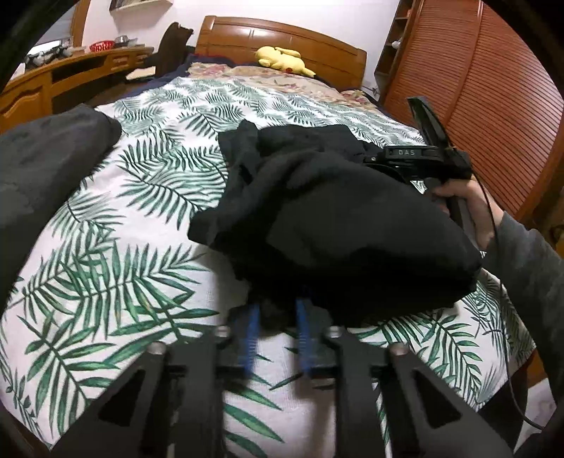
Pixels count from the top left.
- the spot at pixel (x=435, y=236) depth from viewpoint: 0.098 m
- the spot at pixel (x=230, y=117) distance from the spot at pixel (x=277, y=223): 0.378 m
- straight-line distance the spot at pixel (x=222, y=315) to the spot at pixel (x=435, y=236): 0.128 m
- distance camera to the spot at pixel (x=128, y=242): 0.136 m
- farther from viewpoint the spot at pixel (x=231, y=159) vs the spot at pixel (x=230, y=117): the spot at pixel (x=230, y=117)
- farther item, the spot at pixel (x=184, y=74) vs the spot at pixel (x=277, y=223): the spot at pixel (x=184, y=74)
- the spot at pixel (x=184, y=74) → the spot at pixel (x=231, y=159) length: 1.099 m
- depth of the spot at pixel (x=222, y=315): 0.113 m
